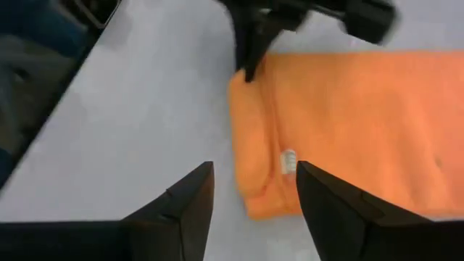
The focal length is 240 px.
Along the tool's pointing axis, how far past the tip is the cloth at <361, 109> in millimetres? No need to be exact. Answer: About 124 millimeters, forward only.
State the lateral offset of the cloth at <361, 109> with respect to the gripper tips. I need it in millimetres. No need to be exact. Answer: Probably 113 millimeters right.
